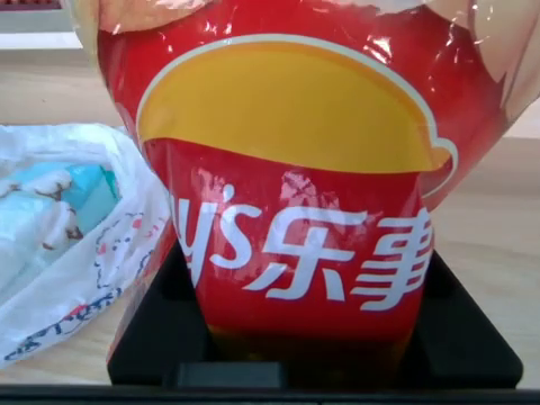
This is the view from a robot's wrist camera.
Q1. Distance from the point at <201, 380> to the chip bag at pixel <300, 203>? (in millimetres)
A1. My estimate is 34 mm.

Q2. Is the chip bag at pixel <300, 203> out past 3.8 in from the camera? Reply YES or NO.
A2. NO.

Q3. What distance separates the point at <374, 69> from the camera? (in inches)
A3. 2.3 in.

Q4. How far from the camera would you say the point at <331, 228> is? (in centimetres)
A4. About 6.3 cm.

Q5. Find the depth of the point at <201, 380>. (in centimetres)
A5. Roughly 6.2 cm from the viewpoint.

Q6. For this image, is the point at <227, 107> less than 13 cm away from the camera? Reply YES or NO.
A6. YES.

